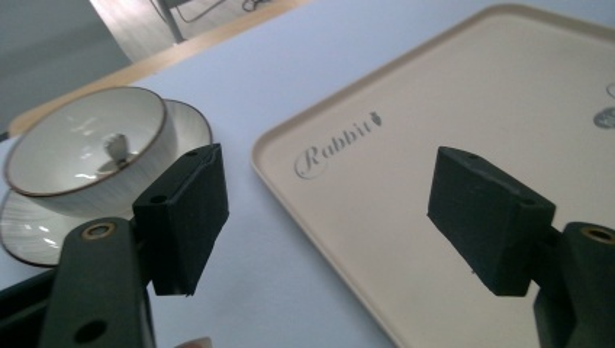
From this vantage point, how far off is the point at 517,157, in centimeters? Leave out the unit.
25.1
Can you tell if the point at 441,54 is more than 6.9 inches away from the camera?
yes
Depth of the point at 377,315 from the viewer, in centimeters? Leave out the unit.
18.3
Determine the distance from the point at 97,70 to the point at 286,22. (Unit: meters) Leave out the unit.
1.491
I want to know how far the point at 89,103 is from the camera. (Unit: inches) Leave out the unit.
10.5
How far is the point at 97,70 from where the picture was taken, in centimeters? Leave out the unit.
153.5
